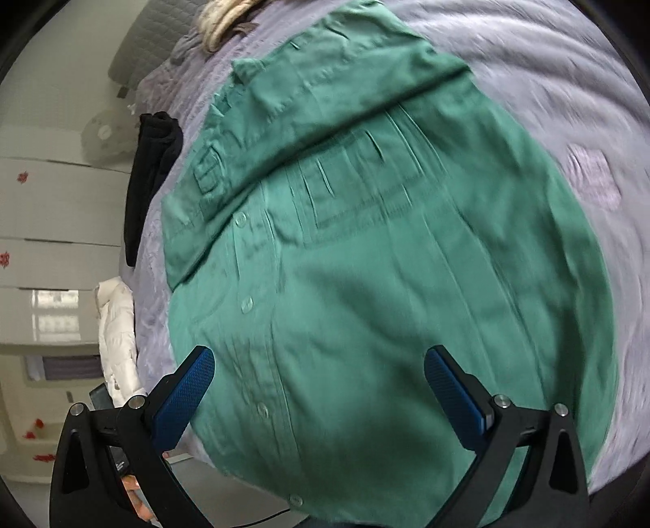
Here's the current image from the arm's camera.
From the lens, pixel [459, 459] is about 100 mm away.
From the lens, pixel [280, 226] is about 224 mm away.
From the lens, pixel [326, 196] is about 194 mm away.
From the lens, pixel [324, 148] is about 202 mm away.
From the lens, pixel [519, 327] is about 92 mm away.
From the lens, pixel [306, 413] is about 169 mm away.
